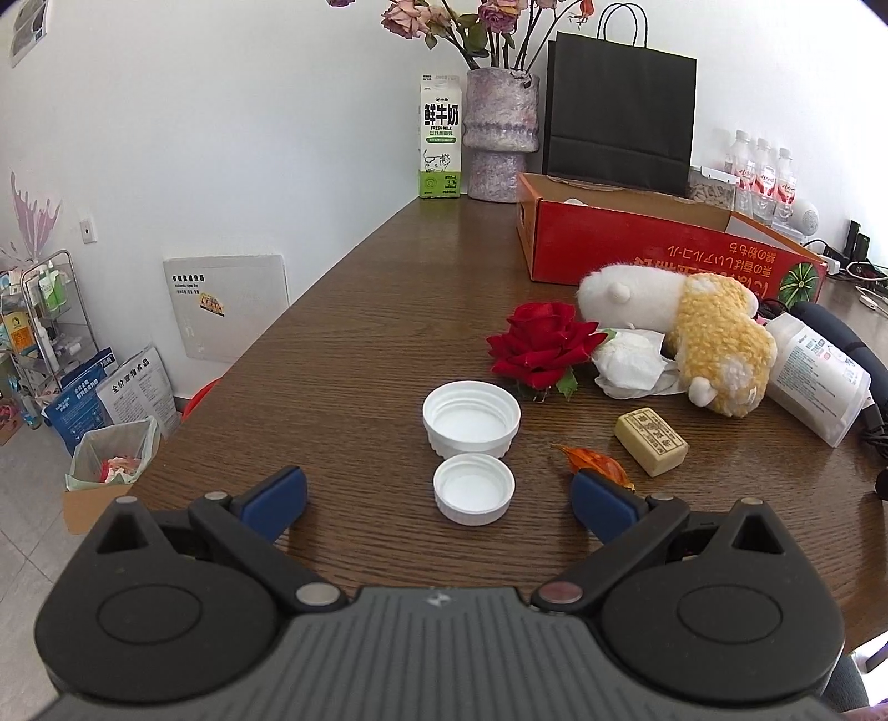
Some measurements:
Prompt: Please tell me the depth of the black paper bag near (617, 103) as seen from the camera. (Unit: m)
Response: 0.552 metres

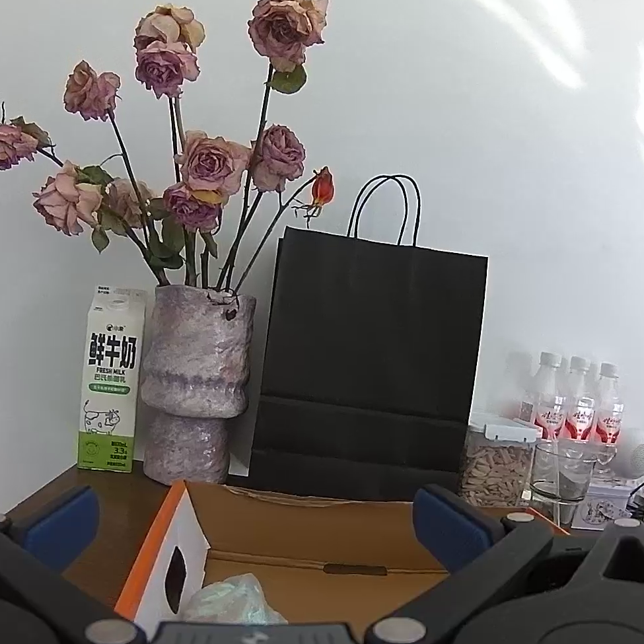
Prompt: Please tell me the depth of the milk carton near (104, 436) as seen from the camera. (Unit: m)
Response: 0.608 metres

